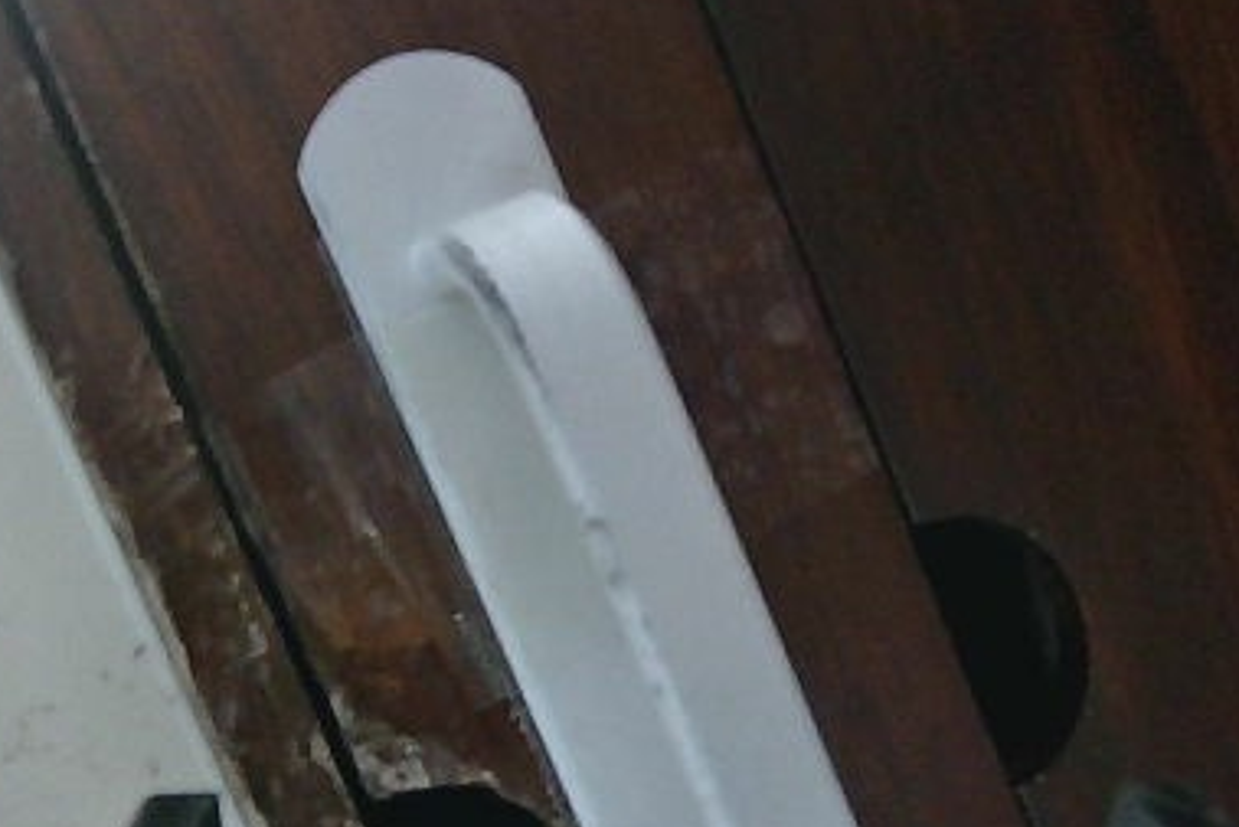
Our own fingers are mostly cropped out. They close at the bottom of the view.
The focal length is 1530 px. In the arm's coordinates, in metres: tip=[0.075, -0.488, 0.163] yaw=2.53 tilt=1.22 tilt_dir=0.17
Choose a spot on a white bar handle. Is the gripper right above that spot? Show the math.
White bar handle: pixel (501, 315)
Where the gripper would land: (714, 767)
Gap right in the picture ≈ -0.042 m
Gap up in the picture ≈ 0.032 m
Picture right, in the arm's axes = (cos(yaw), sin(yaw)) = (cos(2.53), sin(2.53)) = (-0.819, 0.574)
Picture up, in the arm's axes = (-sin(yaw), cos(yaw)) = (-0.574, -0.819)
Move = gap right × picture right + gap up × picture up = -0.042 × (-0.819, 0.574) + 0.032 × (-0.574, -0.819) = (0.016, -0.050) m
Target = tip + move = (0.075, -0.488) + (0.016, -0.050) = (0.091, -0.538) m
Distance to move = √(0.016² + (-0.050)²) = 0.052 m
Lined up (within 0.02 m)? 0.052 ≥ 0.02, so no
